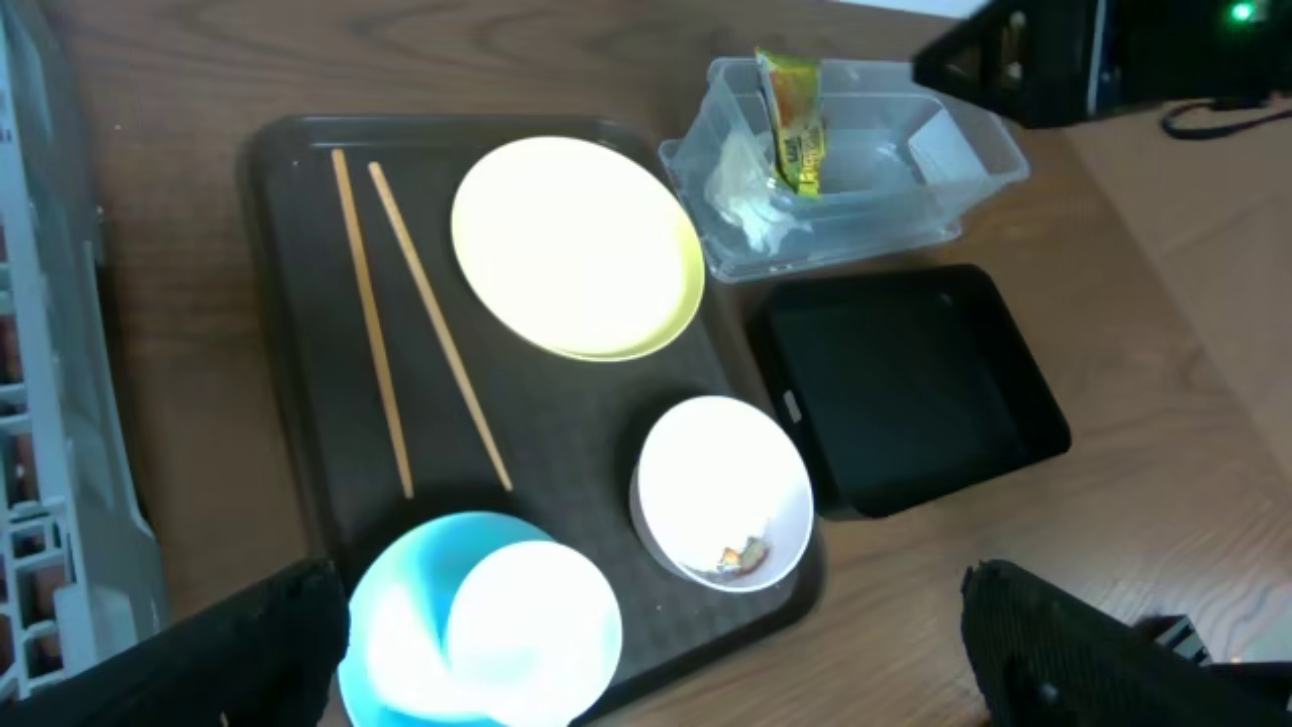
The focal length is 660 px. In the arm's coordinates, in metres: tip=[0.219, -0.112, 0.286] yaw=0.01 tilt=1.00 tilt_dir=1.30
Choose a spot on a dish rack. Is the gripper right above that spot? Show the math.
Dish rack: pixel (83, 586)
Going straight down, the gripper lands at: (442, 665)
Offset right in the picture ≈ -0.123 m
Offset up in the picture ≈ 0.020 m
Picture right, in the arm's axes = (cos(yaw), sin(yaw)) = (cos(0.01), sin(0.01)) = (1.000, 0.010)
Picture up, in the arm's axes = (-sin(yaw), cos(yaw)) = (-0.010, 1.000)
Move = offset right × picture right + offset up × picture up = -0.123 × (1.000, 0.010) + 0.020 × (-0.010, 1.000) = (-0.123, 0.019) m
Goal = tip + move = (0.219, -0.112) + (-0.123, 0.019) = (0.096, -0.093) m
Distance to move = √((-0.123)² + 0.019²) = 0.124 m
Lined up (within 0.02 m)? 0.124 ≥ 0.02, so no
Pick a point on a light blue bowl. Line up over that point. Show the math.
Light blue bowl: pixel (392, 675)
Going straight down, the gripper lands at: (442, 665)
Offset right in the picture ≈ -0.013 m
Offset up in the picture ≈ -0.001 m
Picture right, in the arm's axes = (cos(yaw), sin(yaw)) = (cos(0.01), sin(0.01)) = (1.000, 0.010)
Picture up, in the arm's axes = (-sin(yaw), cos(yaw)) = (-0.010, 1.000)
Move = offset right × picture right + offset up × picture up = -0.013 × (1.000, 0.010) + (-0.001) × (-0.010, 1.000) = (-0.013, -0.001) m
Goal = tip + move = (0.219, -0.112) + (-0.013, -0.001) = (0.206, -0.113) m
Distance to move = √((-0.013)² + (-0.001)²) = 0.013 m
Already lined up (within 0.02 m)? 0.013 < 0.02, so yes
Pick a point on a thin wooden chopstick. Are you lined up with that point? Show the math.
Thin wooden chopstick: pixel (374, 168)
Going straight down, the gripper lands at: (442, 665)
Offset right in the picture ≈ -0.080 m
Offset up in the picture ≈ 0.306 m
Picture right, in the arm's axes = (cos(yaw), sin(yaw)) = (cos(0.01), sin(0.01)) = (1.000, 0.010)
Picture up, in the arm's axes = (-sin(yaw), cos(yaw)) = (-0.010, 1.000)
Move = offset right × picture right + offset up × picture up = -0.080 × (1.000, 0.010) + 0.306 × (-0.010, 1.000) = (-0.083, 0.305) m
Goal = tip + move = (0.219, -0.112) + (-0.083, 0.305) = (0.136, 0.193) m
Distance to move = √((-0.083)² + 0.305²) = 0.316 m
Lined up (within 0.02 m)? 0.316 ≥ 0.02, so no
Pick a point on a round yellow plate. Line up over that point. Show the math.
Round yellow plate: pixel (576, 243)
Going straight down, the gripper lands at: (442, 665)
Offset right in the picture ≈ 0.063 m
Offset up in the picture ≈ 0.286 m
Picture right, in the arm's axes = (cos(yaw), sin(yaw)) = (cos(0.01), sin(0.01)) = (1.000, 0.010)
Picture up, in the arm's axes = (-sin(yaw), cos(yaw)) = (-0.010, 1.000)
Move = offset right × picture right + offset up × picture up = 0.063 × (1.000, 0.010) + 0.286 × (-0.010, 1.000) = (0.060, 0.287) m
Goal = tip + move = (0.219, -0.112) + (0.060, 0.287) = (0.279, 0.175) m
Distance to move = √(0.060² + 0.287²) = 0.293 m
Already lined up (within 0.02 m)? 0.293 ≥ 0.02, so no
